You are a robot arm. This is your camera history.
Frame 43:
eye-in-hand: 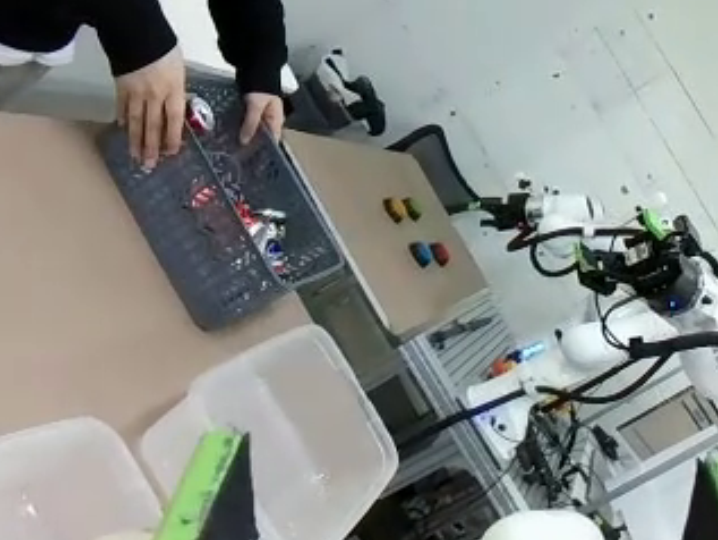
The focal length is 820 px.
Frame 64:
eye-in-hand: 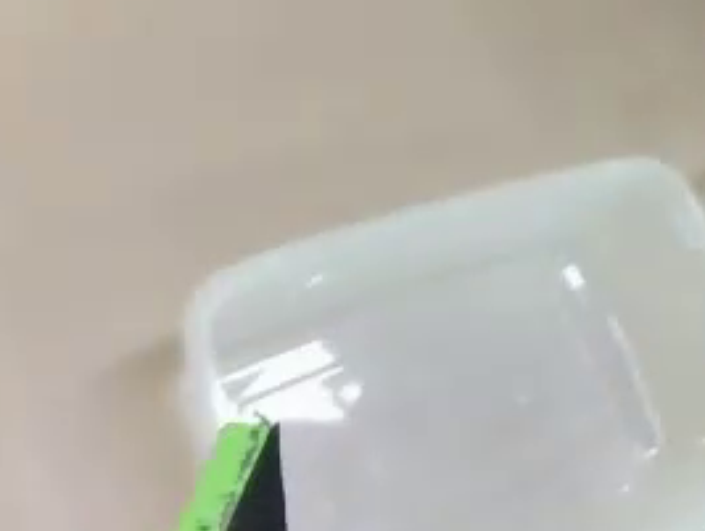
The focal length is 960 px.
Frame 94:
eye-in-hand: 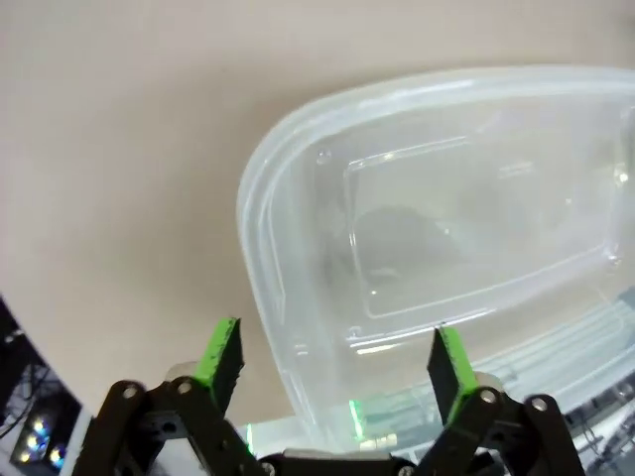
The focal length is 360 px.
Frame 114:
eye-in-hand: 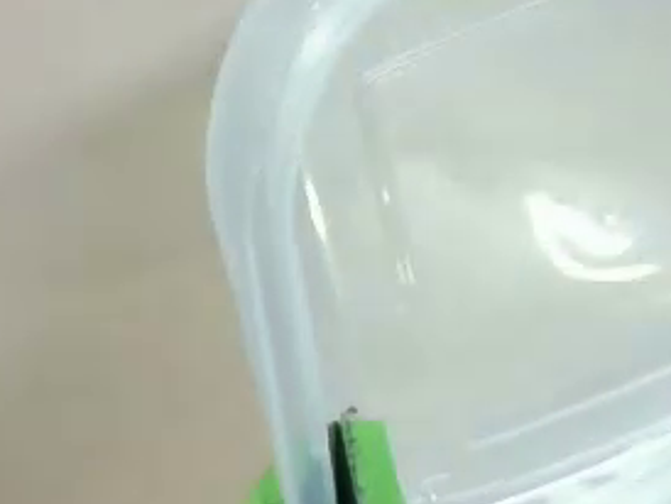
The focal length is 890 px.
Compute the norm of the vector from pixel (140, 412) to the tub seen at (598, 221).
0.22 m or so.
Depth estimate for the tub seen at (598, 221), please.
0.38 m or so.
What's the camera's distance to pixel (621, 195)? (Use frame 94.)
It's roughly 0.23 m from the lens.
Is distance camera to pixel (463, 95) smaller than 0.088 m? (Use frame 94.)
No.
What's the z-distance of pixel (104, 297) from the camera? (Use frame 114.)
Close to 0.35 m.
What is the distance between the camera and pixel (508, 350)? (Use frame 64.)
Looks like 0.58 m.
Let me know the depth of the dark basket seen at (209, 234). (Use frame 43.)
Close to 0.94 m.
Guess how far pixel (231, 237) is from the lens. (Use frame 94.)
Its depth is about 0.21 m.
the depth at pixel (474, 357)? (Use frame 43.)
It's 2.33 m away.
